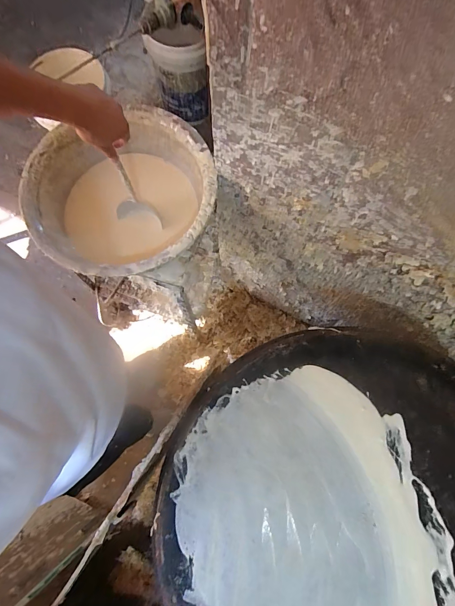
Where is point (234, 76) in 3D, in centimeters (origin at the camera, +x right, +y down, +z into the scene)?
(1.1, -32.9, 53.6)

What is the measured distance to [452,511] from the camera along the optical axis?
455mm

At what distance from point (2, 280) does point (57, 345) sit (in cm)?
7.9

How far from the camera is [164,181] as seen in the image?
2.807 ft

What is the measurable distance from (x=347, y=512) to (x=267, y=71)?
65.8 centimetres

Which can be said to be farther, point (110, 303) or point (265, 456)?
point (110, 303)

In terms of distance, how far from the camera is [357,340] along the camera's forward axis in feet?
1.79

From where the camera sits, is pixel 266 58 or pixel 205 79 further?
pixel 205 79

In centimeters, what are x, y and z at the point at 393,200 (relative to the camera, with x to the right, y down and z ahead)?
(28.1, -16.3, 57.2)

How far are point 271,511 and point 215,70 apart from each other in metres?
0.68

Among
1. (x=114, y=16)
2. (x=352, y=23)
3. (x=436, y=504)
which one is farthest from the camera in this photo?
(x=114, y=16)

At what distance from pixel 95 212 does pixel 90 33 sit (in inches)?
60.06

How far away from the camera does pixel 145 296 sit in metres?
1.11

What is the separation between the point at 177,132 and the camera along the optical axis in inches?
31.62

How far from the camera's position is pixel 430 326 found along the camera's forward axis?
832mm

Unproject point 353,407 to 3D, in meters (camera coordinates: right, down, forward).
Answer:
(0.207, 0.178, 0.505)

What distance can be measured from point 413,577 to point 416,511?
0.306 feet

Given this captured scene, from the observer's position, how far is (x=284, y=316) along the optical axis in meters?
1.22

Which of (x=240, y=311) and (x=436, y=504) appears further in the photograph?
(x=240, y=311)

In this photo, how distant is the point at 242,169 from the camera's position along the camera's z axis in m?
0.69

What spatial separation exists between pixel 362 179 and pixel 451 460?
482 mm

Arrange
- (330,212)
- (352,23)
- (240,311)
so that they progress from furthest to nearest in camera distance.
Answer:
(240,311) → (330,212) → (352,23)

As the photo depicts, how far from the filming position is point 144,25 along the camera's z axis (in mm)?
1310
